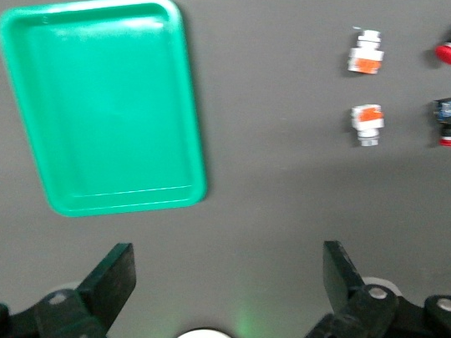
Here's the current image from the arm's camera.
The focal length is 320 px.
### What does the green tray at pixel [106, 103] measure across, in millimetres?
approx. 269mm

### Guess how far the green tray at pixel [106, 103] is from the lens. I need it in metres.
approx. 0.521m

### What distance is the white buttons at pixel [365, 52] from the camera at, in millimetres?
approx. 482mm

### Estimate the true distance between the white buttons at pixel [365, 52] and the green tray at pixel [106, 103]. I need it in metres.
approx. 0.412m

